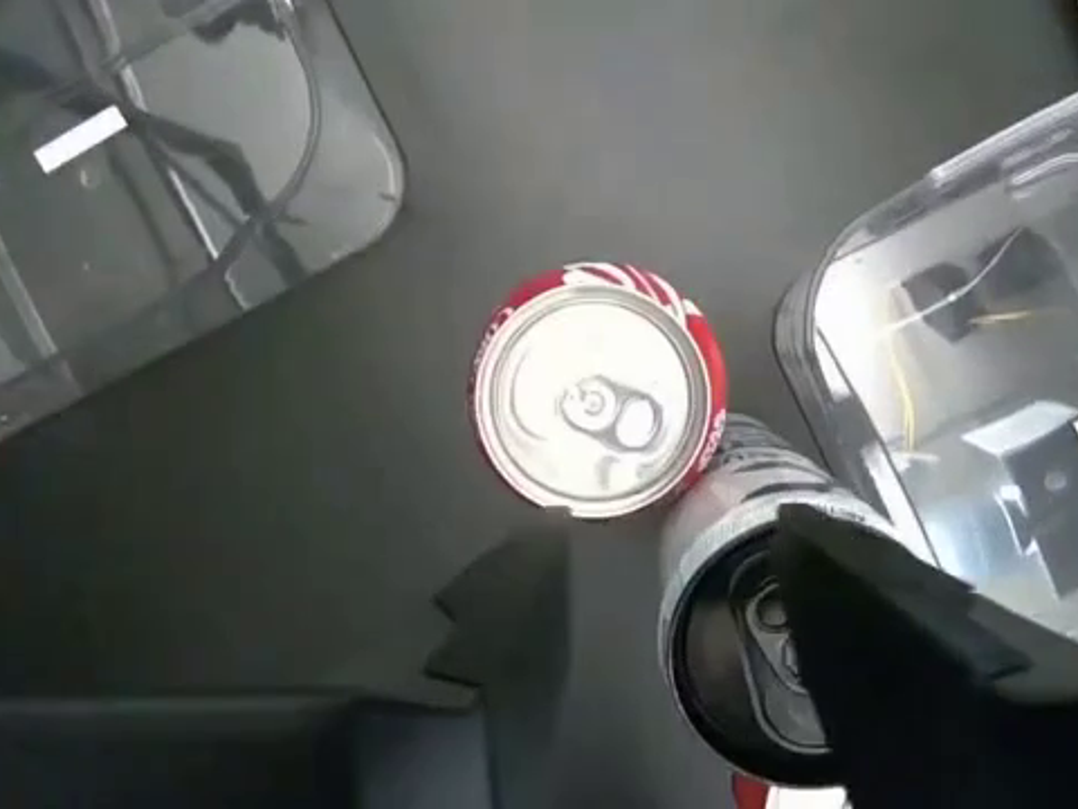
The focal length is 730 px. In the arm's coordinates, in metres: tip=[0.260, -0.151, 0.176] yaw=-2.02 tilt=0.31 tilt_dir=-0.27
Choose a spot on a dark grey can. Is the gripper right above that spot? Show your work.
Dark grey can: at (724, 630)
Going straight down, the gripper lands at: (662, 473)
Offset right in the picture ≈ 0.011 m
Offset up in the picture ≈ -0.026 m
Picture right, in the arm's axes = (cos(yaw), sin(yaw)) = (cos(-2.02), sin(-2.02)) = (-0.434, -0.901)
Picture up, in the arm's axes = (-sin(yaw), cos(yaw)) = (0.901, -0.434)
Move = offset right · picture right + offset up · picture up = 0.011 · (-0.434, -0.901) + (-0.026) · (0.901, -0.434) = (-0.028, 0.001) m
Target = tip + move = (0.260, -0.151) + (-0.028, 0.001) = (0.232, -0.150) m
Length of the move = √((-0.028)² + 0.001²) = 0.028 m
Lined up (within 0.02 m)? 0.028 ≥ 0.02, so no
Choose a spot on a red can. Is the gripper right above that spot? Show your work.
Red can: at (600, 416)
Going straight down, the gripper lands at: (662, 473)
Offset right in the picture ≈ -0.014 m
Offset up in the picture ≈ 0.013 m
Picture right, in the arm's axes = (cos(yaw), sin(yaw)) = (cos(-2.02), sin(-2.02)) = (-0.434, -0.901)
Picture up, in the arm's axes = (-sin(yaw), cos(yaw)) = (0.901, -0.434)
Move = offset right · picture right + offset up · picture up = -0.014 · (-0.434, -0.901) + 0.013 · (0.901, -0.434) = (0.018, 0.007) m
Target = tip + move = (0.260, -0.151) + (0.018, 0.007) = (0.278, -0.144) m
Length of the move = √(0.018² + 0.007²) = 0.019 m
Lined up (within 0.02 m)? 0.019 < 0.02, so yes
